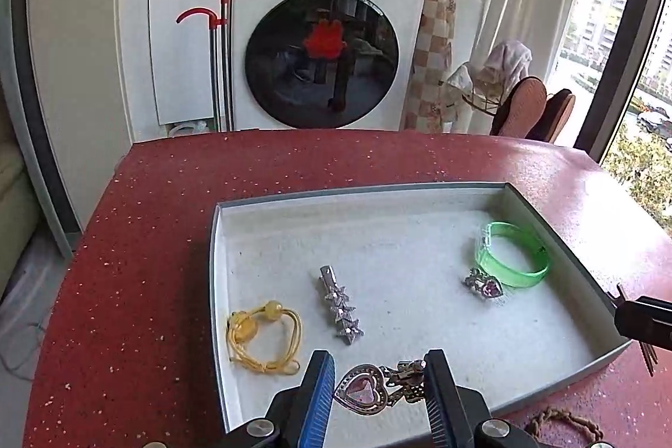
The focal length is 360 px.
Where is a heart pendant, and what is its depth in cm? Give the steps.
Pixel: (360, 391)
Opposite edges: (343, 377), (387, 401)
Apparent size = √((387 − 343)² + (401 − 377)²) = 50 px
Real size ≈ 1.8 cm
Depth = focal length × real size / apparent size = 360 × 1.8 / 50 = 13.0 cm
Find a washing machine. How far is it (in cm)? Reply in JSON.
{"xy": [324, 16], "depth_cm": 87.5}
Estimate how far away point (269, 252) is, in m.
0.28
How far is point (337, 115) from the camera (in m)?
1.15
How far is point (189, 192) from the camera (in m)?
0.33
